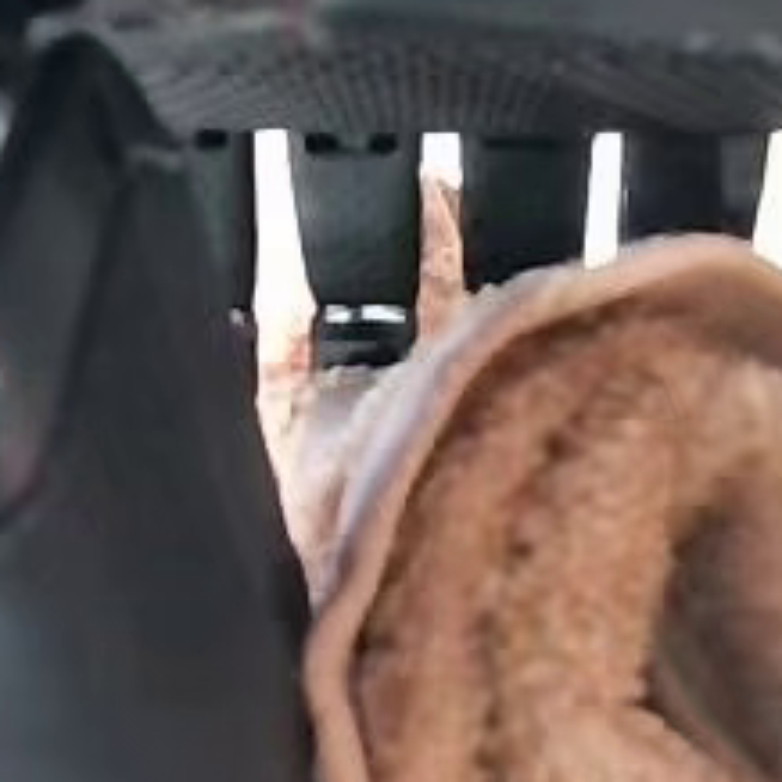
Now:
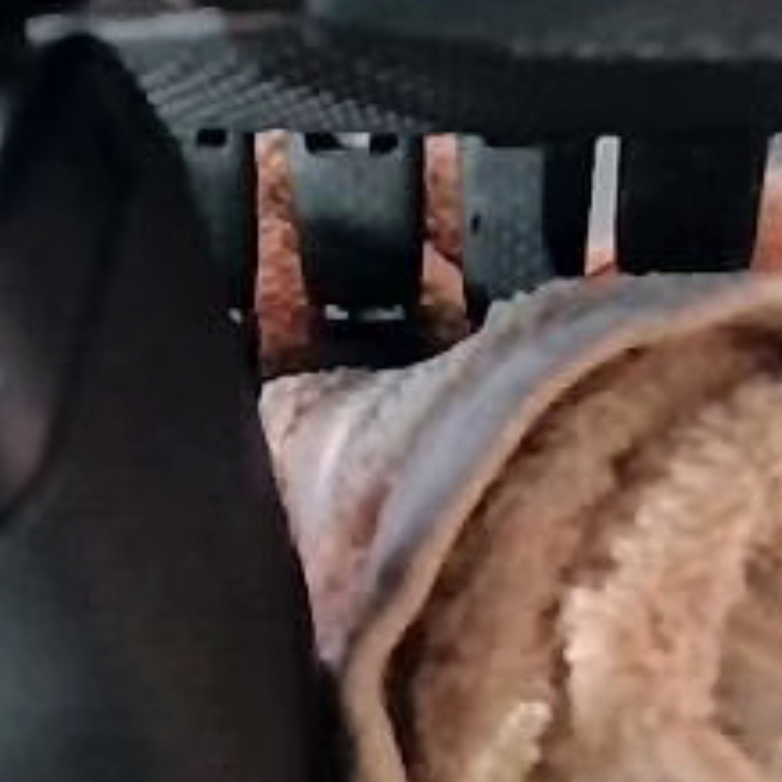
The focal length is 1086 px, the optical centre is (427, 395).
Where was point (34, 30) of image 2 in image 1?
on the gripper
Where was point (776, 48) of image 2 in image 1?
on the gripper
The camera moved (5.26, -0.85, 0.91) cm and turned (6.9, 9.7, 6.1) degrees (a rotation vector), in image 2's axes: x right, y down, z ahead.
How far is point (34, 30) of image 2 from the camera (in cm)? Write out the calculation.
In image 1: it moves with the camera, so can't triangulate
Depth by eye ~ 6.3 cm
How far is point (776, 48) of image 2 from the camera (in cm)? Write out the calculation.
In image 1: it moves with the camera, so can't triangulate
Depth by eye ~ 6.1 cm
